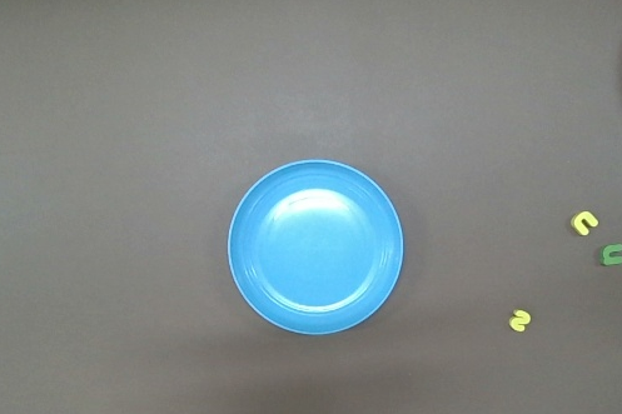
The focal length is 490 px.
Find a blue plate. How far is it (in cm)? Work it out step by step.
Position in the image: (316, 238)
Endpoints: (228, 247), (402, 247)
Size in pixels = 402 - 228 = 174 px
True size ~ 19.6 cm
Depth = focal length * true size / size in pixels = 490 * 19.6 / 174 = 55.2 cm
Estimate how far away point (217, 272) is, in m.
0.574
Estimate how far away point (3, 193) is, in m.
0.563
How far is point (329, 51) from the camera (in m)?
0.541
